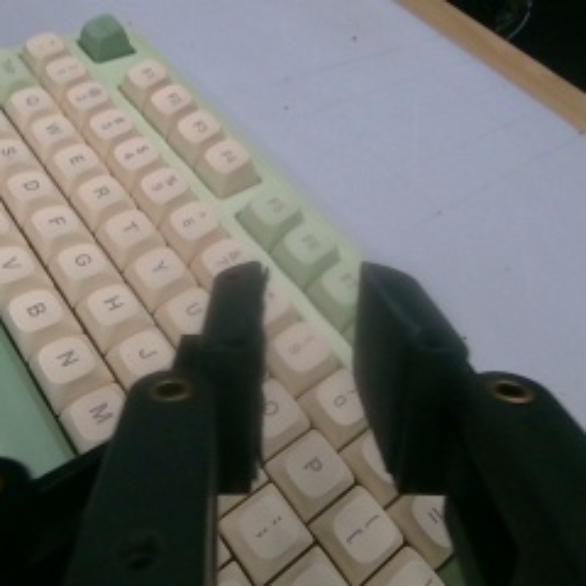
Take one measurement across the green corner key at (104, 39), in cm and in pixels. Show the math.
Real size ≈ 1.9 cm
Endpoints: (85, 51), (123, 30)
Size in pixels = √((123 − 85)² + (51 − 30)²) = 43 px
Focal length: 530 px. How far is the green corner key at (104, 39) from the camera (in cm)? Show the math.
Distance from the camera = focal length × real size / size in pixels = 530 × 1.9 / 43 = 23.4 cm
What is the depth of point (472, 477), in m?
0.072
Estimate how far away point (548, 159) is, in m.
0.307
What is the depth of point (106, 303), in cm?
15.6
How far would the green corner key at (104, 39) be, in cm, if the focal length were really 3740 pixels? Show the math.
Distance from the camera = focal length × real size / size in pixels = 3740 × 1.9 / 43 = 165.3 cm
